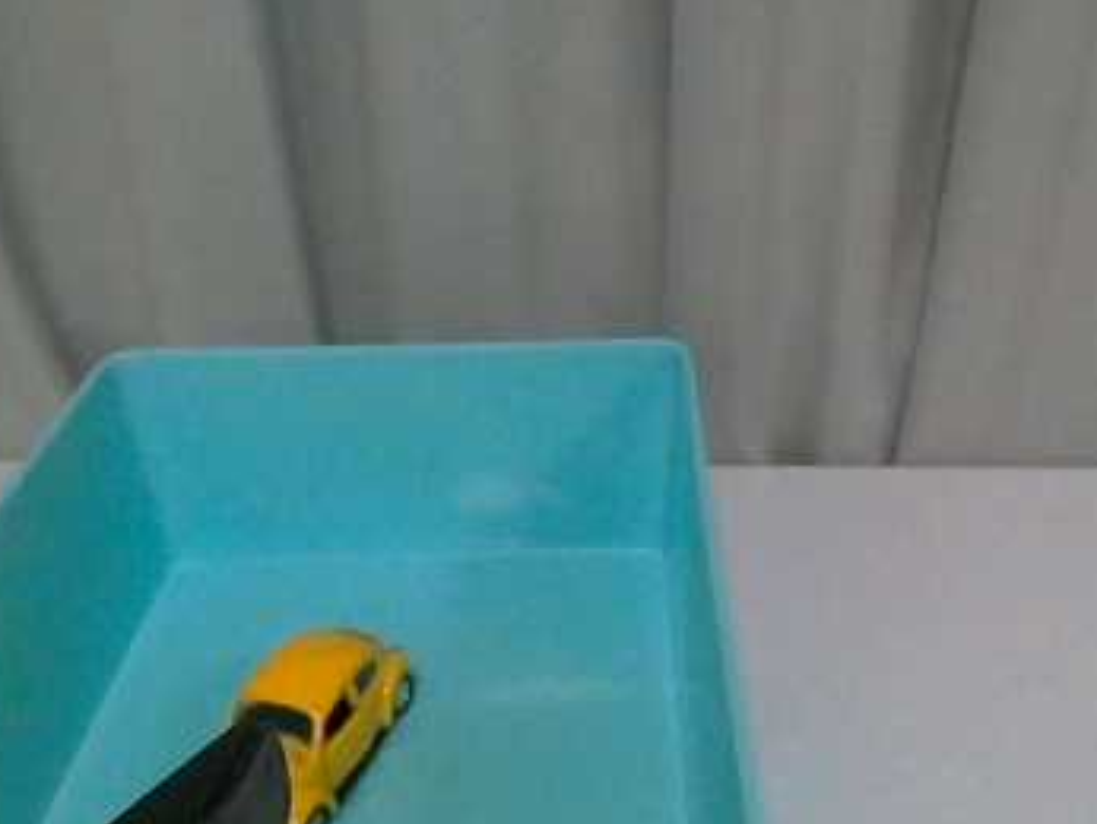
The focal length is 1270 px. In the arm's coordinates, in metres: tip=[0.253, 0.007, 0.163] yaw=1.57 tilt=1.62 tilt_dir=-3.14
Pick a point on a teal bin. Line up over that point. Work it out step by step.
Teal bin: pixel (733, 736)
Going straight down, the gripper lands: below the picture
Gap right in the picture ≈ 0.011 m
Gap up in the picture ≈ 0.159 m
Picture right, in the arm's axes = (cos(yaw), sin(yaw)) = (cos(1.57), sin(1.57)) = (0.001, 1.000)
Picture up, in the arm's axes = (-sin(yaw), cos(yaw)) = (-1.000, 0.001)
Move = gap right × picture right + gap up × picture up = 0.011 × (0.001, 1.000) + 0.159 × (-1.000, 0.001) = (-0.159, 0.011) m
New position = tip + move = (0.253, 0.007) + (-0.159, 0.011) = (0.094, 0.018) m
Distance to move = √((-0.159)² + 0.011²) = 0.159 m
Lined up before moving (within 0.02 m)? 0.159 ≥ 0.02, so no
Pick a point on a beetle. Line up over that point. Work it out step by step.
Beetle: pixel (324, 714)
Going straight down, the gripper lands: below the picture
Gap right in the picture ≈ -0.110 m
Gap up in the picture ≈ 0.236 m
Picture right, in the arm's axes = (cos(yaw), sin(yaw)) = (cos(1.57), sin(1.57)) = (0.001, 1.000)
Picture up, in the arm's axes = (-sin(yaw), cos(yaw)) = (-1.000, 0.001)
Move = gap right × picture right + gap up × picture up = -0.110 × (0.001, 1.000) + 0.236 × (-1.000, 0.001) = (-0.236, -0.110) m
New position = tip + move = (0.253, 0.007) + (-0.236, -0.110) = (0.017, -0.103) m
Distance to move = √((-0.236)² + (-0.110)²) = 0.260 m
Lined up before moving (within 0.02 m)? 0.260 ≥ 0.02, so no
